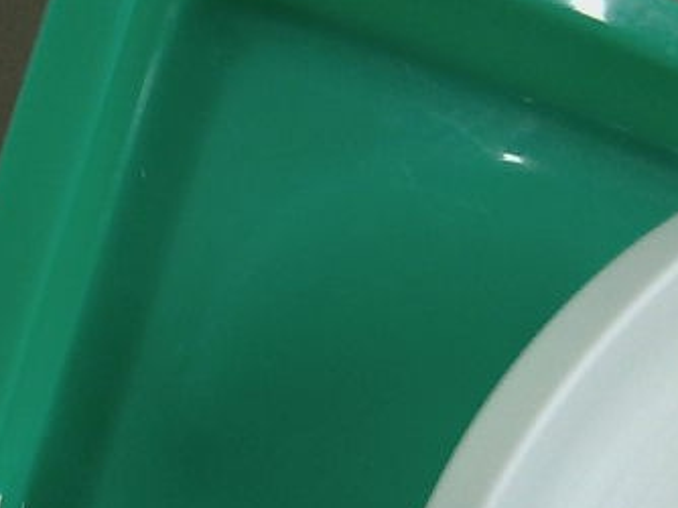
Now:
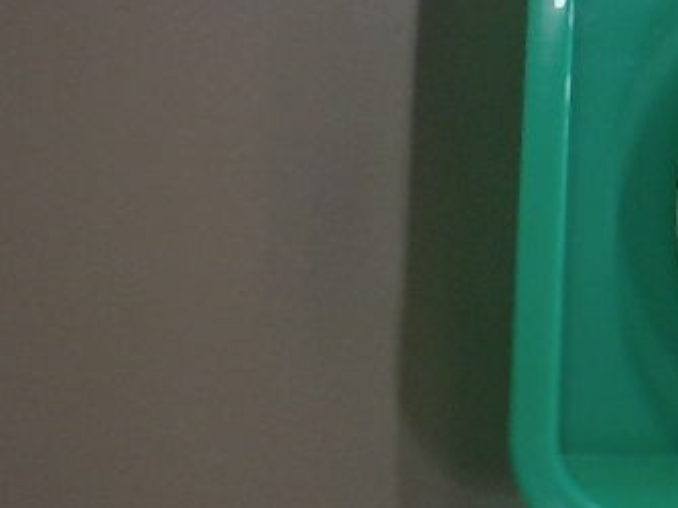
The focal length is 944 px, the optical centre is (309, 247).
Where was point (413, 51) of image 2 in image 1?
out of view
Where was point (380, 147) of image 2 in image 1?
out of view
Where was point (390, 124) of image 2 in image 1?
out of view
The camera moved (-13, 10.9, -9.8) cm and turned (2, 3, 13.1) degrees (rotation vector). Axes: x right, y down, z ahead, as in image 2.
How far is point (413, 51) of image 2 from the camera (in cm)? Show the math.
Same point in image 1: out of view, so can't triangulate
Depth by eye ~ 27.9 cm
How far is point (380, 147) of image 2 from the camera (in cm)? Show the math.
Same point in image 1: out of view, so can't triangulate
Depth by eye ~ 27.5 cm
